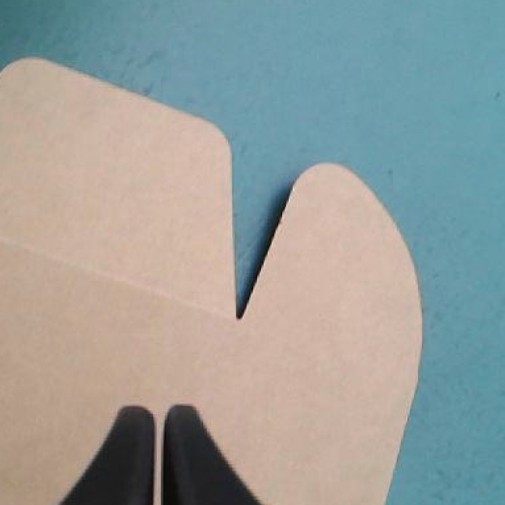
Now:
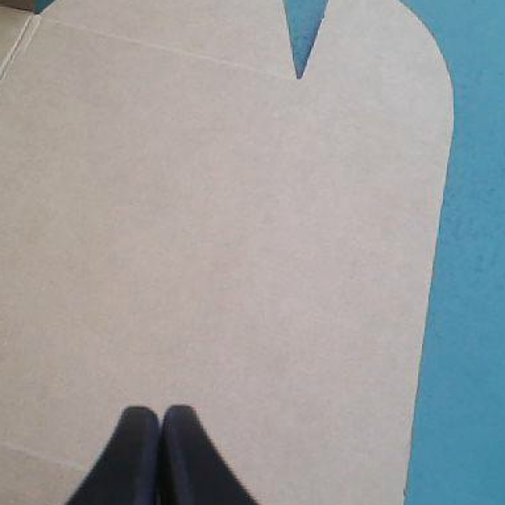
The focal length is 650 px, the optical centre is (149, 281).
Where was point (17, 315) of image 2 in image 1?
out of view
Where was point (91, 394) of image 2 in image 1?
out of view
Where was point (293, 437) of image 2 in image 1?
out of view
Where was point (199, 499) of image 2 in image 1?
on the gripper
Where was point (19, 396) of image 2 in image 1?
out of view
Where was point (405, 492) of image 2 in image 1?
out of view
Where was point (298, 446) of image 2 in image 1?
out of view
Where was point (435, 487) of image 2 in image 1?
out of view
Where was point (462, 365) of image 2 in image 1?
out of view
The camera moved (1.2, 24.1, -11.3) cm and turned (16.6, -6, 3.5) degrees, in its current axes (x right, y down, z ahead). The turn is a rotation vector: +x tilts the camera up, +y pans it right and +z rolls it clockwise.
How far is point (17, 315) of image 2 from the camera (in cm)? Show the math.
In image 1: out of view, so can't triangulate
Depth by eye ~ 34.3 cm
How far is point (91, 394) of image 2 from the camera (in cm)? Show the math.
In image 1: out of view, so can't triangulate
Depth by eye ~ 32.7 cm
